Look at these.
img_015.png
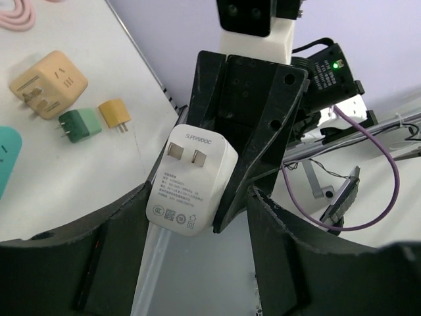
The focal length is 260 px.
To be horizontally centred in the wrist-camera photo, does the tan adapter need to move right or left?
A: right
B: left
A
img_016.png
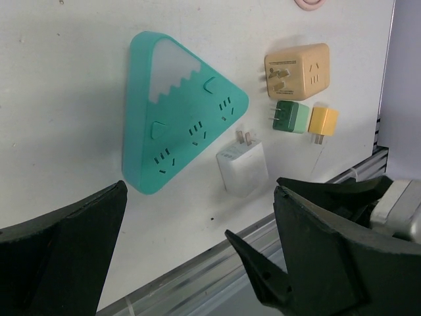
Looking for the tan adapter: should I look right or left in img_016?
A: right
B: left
A
